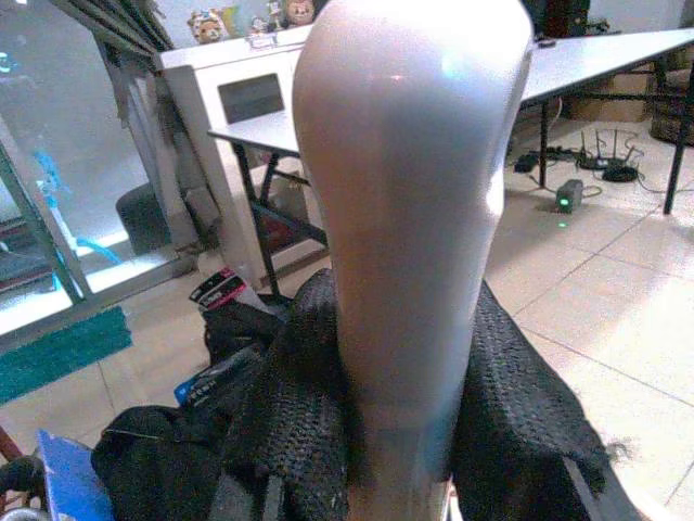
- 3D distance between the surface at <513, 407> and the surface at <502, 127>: 3.8 cm
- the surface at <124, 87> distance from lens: 148.8 cm
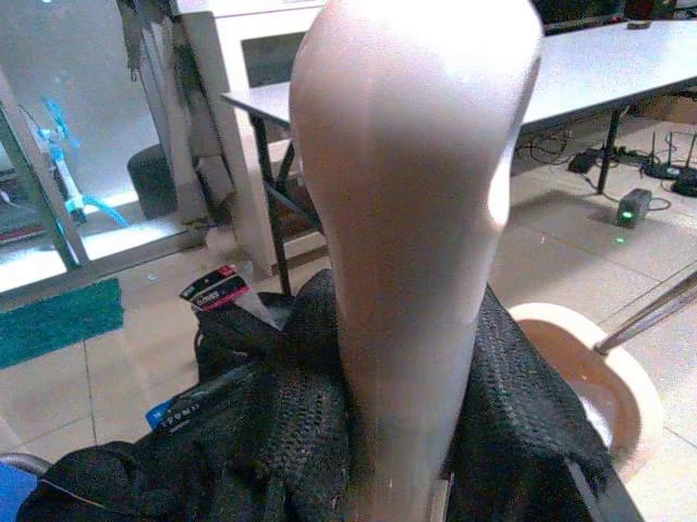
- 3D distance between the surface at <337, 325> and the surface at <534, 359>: 2.9 cm
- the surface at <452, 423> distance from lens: 6.4 cm
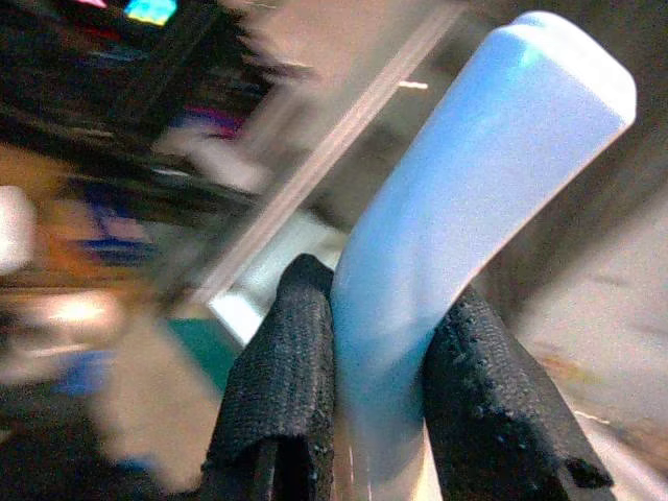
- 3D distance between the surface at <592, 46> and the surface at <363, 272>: 5.0 cm
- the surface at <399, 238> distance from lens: 6.8 cm
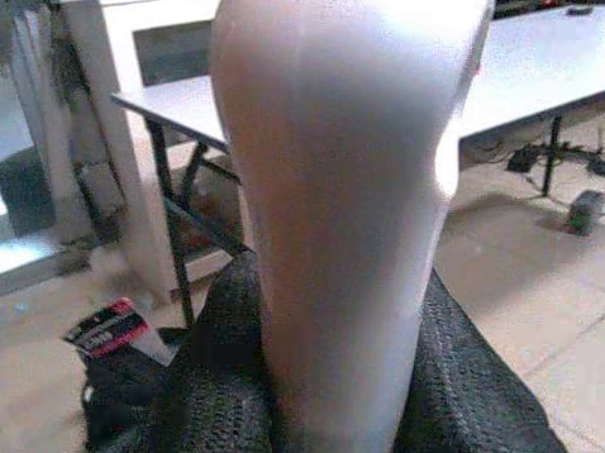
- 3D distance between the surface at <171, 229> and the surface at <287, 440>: 102.1 cm
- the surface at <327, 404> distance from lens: 6.1 cm
